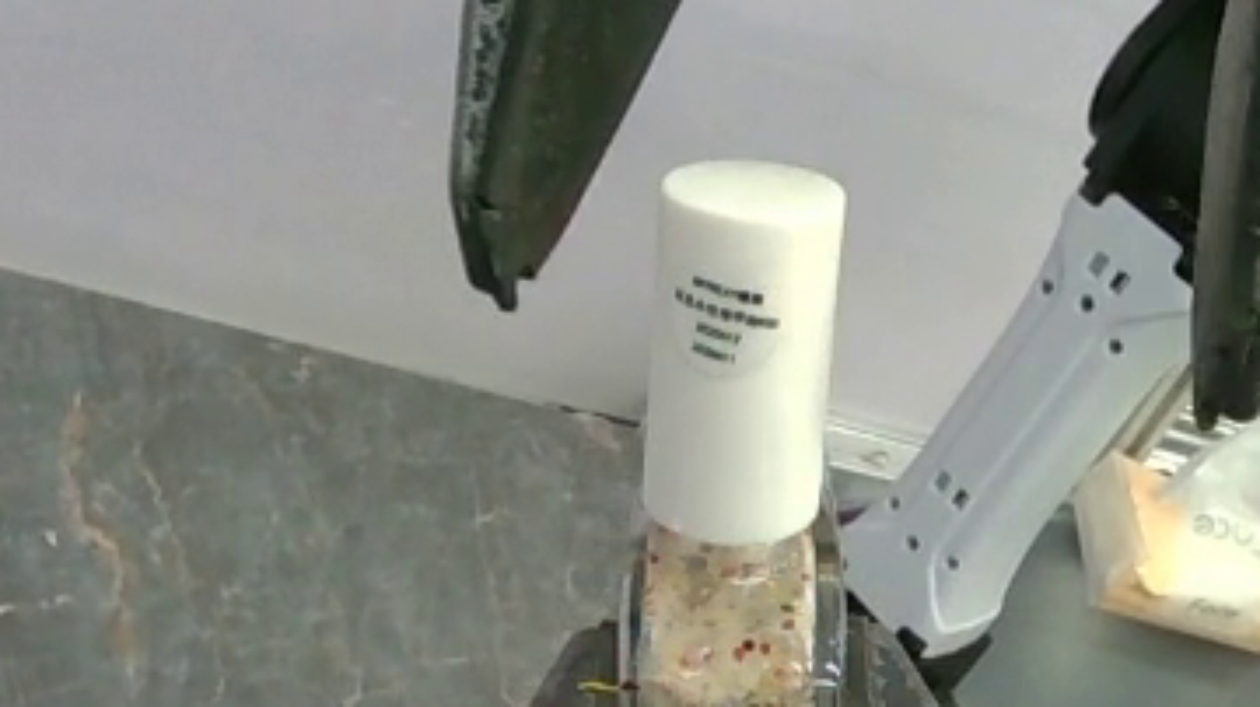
Question: What's the end-to-end length of the white cap?
Answer: about 0.033 m

Question: How far is the small bottle from me, looking through this camera?
Answer: about 0.121 m

Question: Camera-to-white cap range?
Answer: about 0.108 m

